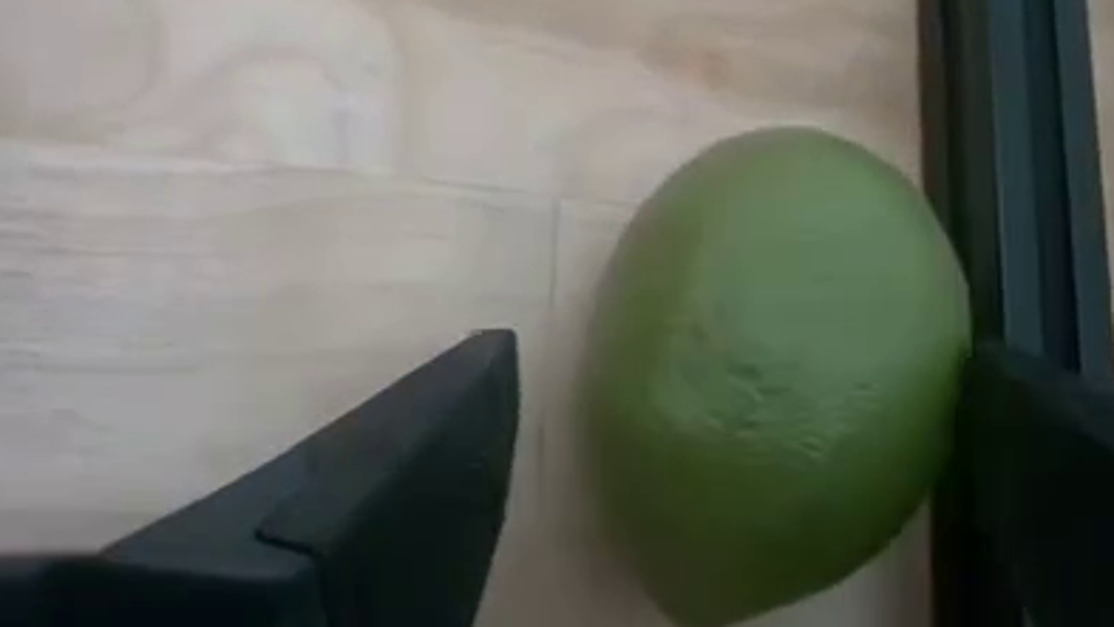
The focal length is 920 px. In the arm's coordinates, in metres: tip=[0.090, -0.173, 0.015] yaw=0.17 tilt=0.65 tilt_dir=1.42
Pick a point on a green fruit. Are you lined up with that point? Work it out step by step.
Green fruit: pixel (780, 333)
Where the gripper would land if it went straight down: (757, 369)
Gap right in the image ≈ 0.000 m
Gap up in the image ≈ 0.003 m
Image right, in the arm's axes = (cos(yaw), sin(yaw)) = (cos(0.17), sin(0.17)) = (0.986, 0.169)
Image up, in the arm's axes = (-sin(yaw), cos(yaw)) = (-0.169, 0.986)
Move = gap right × image right + gap up × image up = 0.000 × (0.986, 0.169) + 0.003 × (-0.169, 0.986) = (-0.001, 0.003) m
Target = tip + move = (0.090, -0.173) + (-0.001, 0.003) = (0.089, -0.170) m
Distance to move = √((-0.001)² + 0.003²) = 0.003 m
Lined up (within 0.02 m)? 0.003 < 0.02, so yes
